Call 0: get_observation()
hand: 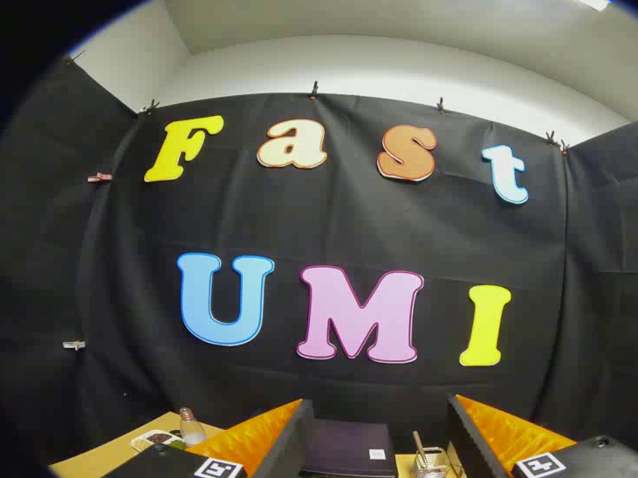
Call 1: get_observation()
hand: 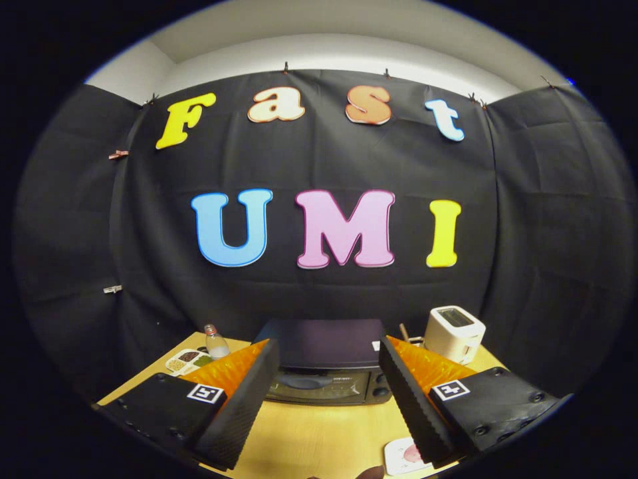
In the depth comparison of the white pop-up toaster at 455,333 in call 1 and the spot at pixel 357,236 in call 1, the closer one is the white pop-up toaster at 455,333 in call 1.
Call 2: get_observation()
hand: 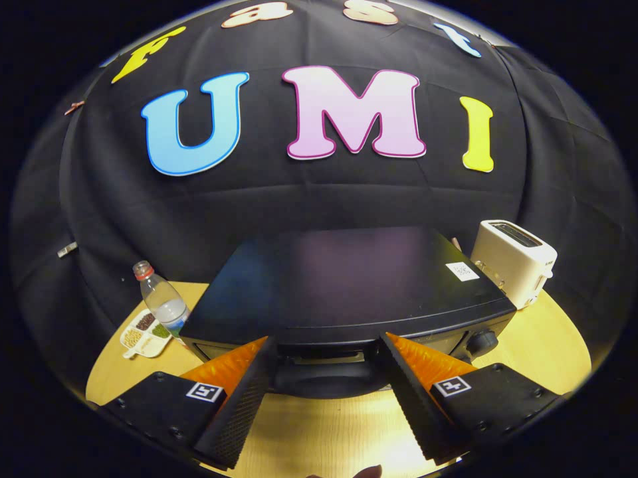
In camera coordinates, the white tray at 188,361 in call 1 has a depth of 53.2 cm.
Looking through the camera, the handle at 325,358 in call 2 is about 14.0 cm away.
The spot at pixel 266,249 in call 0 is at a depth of 80.7 cm.
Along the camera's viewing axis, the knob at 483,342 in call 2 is 12.9 cm out.
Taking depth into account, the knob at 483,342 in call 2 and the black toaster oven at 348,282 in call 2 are 15.4 cm apart.
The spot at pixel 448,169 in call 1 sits 68.2 cm from the camera.
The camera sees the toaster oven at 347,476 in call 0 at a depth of 31.3 cm.
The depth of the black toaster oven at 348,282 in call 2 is 20.1 cm.
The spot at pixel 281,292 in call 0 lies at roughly 77.0 cm from the camera.
